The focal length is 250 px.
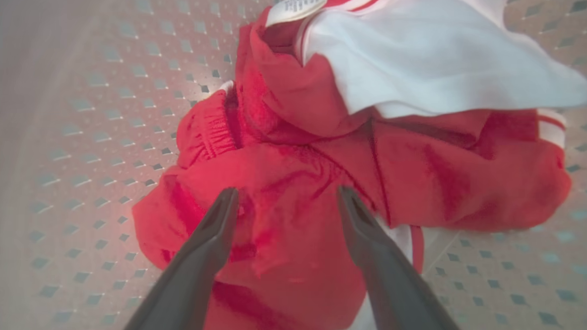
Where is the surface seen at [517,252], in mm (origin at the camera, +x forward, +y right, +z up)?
(125, 116, -45)

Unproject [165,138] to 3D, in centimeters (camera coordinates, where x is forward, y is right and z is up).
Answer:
(14.9, -7.8, 1.6)

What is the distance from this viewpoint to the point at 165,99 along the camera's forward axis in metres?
0.135

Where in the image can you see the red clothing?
(298,185)

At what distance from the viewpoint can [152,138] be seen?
0.142 meters

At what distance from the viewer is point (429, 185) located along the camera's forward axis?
11.3cm

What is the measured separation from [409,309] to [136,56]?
0.137 metres

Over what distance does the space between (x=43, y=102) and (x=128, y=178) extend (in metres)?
0.063

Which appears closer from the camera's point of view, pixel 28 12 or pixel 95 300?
pixel 28 12

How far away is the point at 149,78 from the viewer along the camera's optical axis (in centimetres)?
12.0

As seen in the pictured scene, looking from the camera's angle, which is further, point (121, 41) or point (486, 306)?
point (486, 306)

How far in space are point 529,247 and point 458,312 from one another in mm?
50

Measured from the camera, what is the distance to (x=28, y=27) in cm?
7.1

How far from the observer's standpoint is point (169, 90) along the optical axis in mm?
133

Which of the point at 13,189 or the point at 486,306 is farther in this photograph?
the point at 486,306

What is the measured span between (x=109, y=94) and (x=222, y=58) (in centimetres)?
6.5

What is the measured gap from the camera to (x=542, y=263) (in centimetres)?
11.2

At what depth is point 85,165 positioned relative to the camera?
11.6 centimetres
